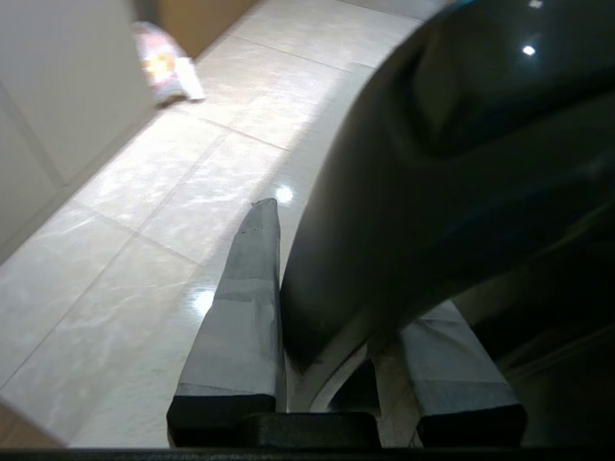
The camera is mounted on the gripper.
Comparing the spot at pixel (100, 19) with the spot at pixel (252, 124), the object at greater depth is the spot at pixel (252, 124).
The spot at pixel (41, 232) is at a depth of 1.35 m.
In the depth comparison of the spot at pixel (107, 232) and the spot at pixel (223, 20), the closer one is the spot at pixel (107, 232).
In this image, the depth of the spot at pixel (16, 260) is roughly 1.28 m.
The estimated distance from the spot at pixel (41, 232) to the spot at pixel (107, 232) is 0.22 m.
